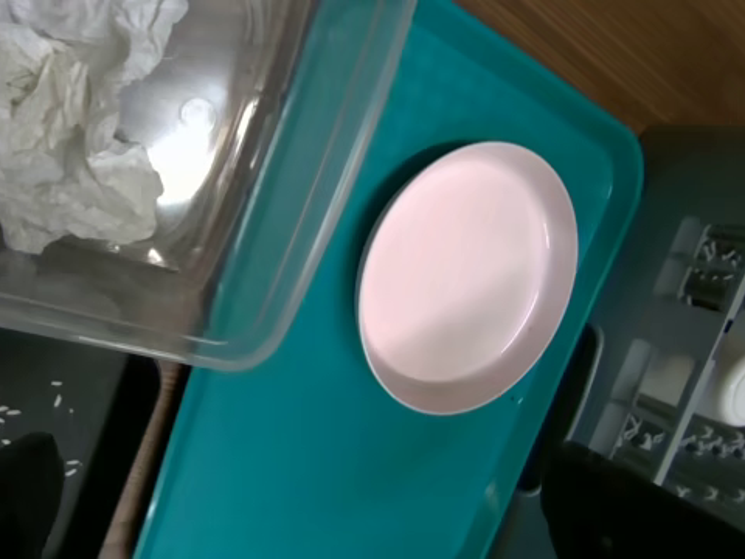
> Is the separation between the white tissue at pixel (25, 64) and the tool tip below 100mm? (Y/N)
N.
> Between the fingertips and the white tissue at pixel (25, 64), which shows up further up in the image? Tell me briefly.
In the image, the white tissue at pixel (25, 64) appears further up.
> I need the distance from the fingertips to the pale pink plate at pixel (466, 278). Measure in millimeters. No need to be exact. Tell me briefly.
Around 286mm, I'd say.
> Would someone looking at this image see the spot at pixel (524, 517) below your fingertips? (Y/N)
Y.
